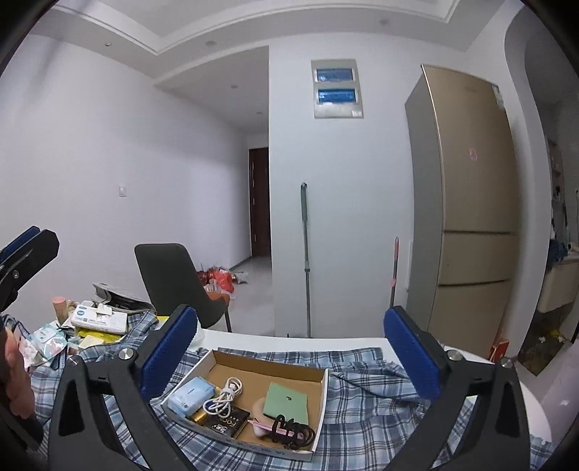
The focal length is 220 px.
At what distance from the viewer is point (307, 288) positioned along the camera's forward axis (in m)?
1.490

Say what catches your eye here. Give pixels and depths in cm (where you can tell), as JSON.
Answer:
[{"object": "white table", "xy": [253, 340], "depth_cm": 52.6}, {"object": "dark chair", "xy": [170, 279], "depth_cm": 98.2}, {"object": "green pouch", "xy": [286, 399], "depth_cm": 29.6}, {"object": "coiled white cable", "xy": [224, 397]}, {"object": "blue plaid shirt", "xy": [362, 406], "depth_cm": 29.5}, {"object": "tall fridge", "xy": [467, 217], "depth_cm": 76.0}]

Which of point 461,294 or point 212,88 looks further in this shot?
point 212,88

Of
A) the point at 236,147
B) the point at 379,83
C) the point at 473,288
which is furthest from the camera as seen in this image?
the point at 236,147

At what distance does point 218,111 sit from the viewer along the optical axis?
107.95 inches

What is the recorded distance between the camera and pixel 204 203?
2837 mm

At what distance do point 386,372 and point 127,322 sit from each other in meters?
0.653

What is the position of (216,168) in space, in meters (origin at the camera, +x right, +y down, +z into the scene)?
(-1.074, -1.094, 3.073)

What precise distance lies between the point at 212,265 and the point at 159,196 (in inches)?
54.33

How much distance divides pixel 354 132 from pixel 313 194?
502mm

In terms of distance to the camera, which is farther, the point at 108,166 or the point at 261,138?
the point at 261,138

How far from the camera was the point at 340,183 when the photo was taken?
1.358m

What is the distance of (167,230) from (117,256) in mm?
723

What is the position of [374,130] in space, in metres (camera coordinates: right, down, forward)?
(0.561, -0.727, 1.244)

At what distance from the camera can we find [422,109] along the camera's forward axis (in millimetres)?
852

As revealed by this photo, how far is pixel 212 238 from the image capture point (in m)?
3.074

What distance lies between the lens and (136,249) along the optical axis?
3.225 ft

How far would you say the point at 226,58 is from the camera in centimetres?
142.3
